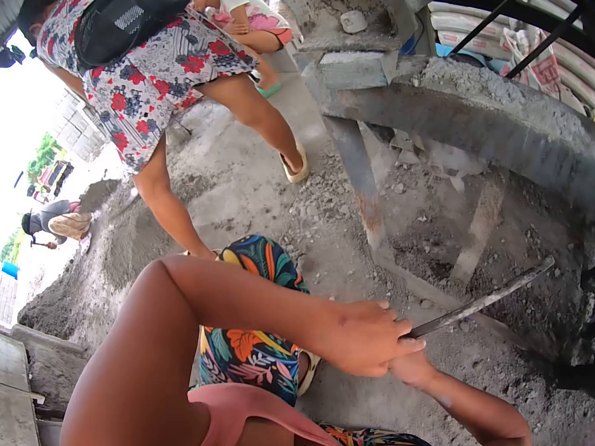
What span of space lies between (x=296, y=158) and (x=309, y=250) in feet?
1.113

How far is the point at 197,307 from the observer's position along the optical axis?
0.843ft

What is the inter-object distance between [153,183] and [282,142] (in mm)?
401

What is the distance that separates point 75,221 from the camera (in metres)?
1.545

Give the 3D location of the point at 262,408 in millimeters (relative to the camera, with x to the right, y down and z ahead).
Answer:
(-34, 202, 225)

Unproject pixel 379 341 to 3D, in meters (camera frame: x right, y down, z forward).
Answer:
(0.088, 0.122, 0.239)

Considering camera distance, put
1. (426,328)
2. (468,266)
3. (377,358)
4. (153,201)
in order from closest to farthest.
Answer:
(377,358)
(426,328)
(468,266)
(153,201)

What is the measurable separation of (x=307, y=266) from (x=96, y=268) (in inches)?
62.98

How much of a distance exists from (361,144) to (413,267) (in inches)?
15.00

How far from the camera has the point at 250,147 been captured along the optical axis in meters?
1.214

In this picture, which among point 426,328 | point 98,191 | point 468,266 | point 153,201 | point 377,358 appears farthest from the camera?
point 98,191

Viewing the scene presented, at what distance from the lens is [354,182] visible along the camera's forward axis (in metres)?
0.411

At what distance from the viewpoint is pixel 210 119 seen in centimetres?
161.7

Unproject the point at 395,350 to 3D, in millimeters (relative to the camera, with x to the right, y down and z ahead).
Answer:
(112, 139, 247)

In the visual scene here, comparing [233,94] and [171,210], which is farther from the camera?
[171,210]

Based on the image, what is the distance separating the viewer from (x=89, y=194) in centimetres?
101.6

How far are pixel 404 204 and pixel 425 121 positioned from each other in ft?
2.067

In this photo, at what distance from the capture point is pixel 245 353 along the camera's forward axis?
12.68 inches

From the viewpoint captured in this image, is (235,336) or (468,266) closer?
(235,336)

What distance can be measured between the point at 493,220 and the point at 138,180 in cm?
84.6

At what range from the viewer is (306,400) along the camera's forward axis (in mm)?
561

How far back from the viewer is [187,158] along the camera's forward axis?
1.451m
